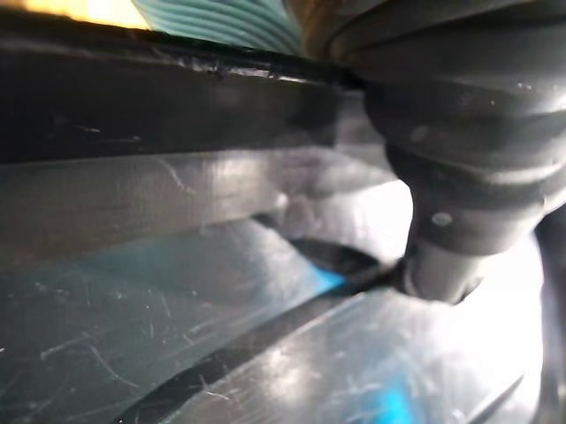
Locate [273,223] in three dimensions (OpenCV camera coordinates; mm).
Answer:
(-6, 1, 97)

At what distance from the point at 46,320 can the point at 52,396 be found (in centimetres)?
2.0

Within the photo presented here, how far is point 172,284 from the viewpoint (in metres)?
0.081

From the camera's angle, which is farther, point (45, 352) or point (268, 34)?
point (268, 34)

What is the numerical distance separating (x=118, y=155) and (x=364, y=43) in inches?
2.54

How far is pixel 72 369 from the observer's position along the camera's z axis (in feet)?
0.225

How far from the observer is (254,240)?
0.094 meters

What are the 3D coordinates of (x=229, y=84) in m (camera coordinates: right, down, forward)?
(-0.015, -0.034, 0.067)

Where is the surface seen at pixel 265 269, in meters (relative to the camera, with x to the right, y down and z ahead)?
(-0.009, 0.018, 0.096)

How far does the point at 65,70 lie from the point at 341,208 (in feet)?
0.291

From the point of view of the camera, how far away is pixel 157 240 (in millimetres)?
78

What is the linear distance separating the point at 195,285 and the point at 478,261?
0.281 feet

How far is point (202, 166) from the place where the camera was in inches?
3.12

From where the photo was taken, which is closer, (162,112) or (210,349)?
(162,112)

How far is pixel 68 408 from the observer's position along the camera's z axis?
68mm

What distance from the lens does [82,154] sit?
6.2 centimetres

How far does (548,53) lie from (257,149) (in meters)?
0.068

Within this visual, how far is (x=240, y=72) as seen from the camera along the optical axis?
0.217 ft

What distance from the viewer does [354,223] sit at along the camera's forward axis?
111 mm

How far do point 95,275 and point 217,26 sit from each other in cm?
8.7

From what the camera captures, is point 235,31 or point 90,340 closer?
point 90,340
